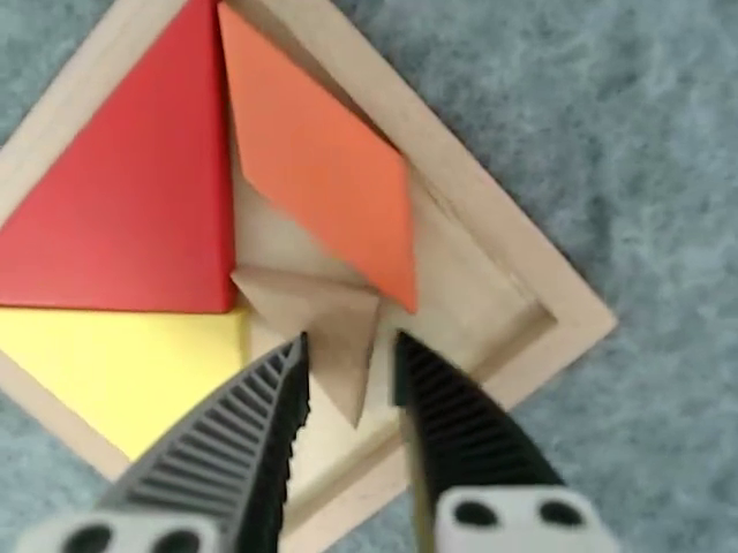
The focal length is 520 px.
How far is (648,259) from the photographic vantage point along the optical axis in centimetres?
12.1

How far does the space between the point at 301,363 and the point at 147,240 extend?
4.6 centimetres

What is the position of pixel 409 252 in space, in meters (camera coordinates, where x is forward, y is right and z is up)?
(0.121, 0.010, 0.006)

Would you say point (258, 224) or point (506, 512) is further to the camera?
point (258, 224)

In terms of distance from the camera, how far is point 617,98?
0.112 metres

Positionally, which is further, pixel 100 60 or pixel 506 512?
pixel 100 60

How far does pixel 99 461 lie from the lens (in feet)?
0.465

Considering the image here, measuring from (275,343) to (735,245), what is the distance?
111 millimetres

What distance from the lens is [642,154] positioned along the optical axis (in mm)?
115

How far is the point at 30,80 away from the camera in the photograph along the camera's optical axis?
0.121m

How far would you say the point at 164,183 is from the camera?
11.7 centimetres

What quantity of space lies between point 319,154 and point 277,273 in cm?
3.1

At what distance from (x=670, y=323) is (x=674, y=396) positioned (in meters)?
0.020

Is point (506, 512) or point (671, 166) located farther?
point (671, 166)

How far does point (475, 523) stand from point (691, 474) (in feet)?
0.305

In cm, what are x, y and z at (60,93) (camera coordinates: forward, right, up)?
(11.3, -6.7, 4.0)

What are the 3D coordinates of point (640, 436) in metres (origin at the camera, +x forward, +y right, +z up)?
(0.134, 0.070, -0.040)

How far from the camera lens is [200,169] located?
115mm

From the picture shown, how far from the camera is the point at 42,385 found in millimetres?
134

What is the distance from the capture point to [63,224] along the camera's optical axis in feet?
0.395

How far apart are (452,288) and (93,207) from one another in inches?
3.34
